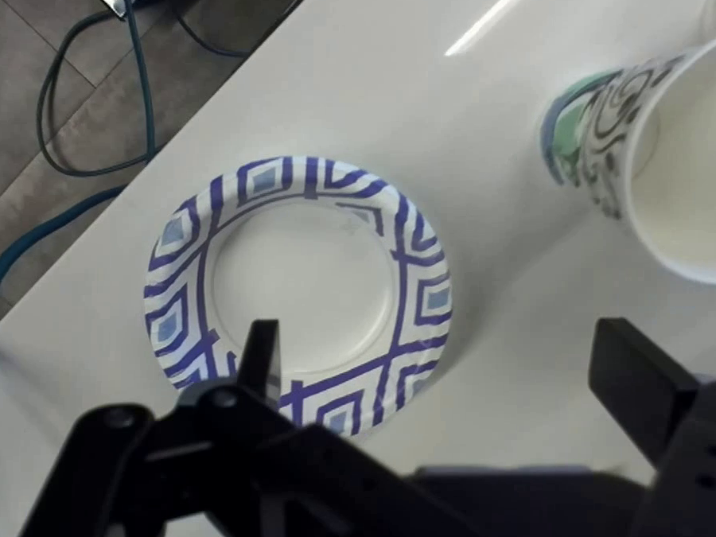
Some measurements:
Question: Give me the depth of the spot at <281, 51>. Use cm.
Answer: 27.9

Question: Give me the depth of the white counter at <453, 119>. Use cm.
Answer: 29.8

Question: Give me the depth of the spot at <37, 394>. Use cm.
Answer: 32.2

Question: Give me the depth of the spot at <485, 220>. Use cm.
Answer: 31.6

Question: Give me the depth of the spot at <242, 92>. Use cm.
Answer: 28.3

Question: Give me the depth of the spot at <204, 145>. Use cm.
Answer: 28.9

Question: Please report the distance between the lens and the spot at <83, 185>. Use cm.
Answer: 111.3

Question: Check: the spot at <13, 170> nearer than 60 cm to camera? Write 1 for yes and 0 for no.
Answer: 0

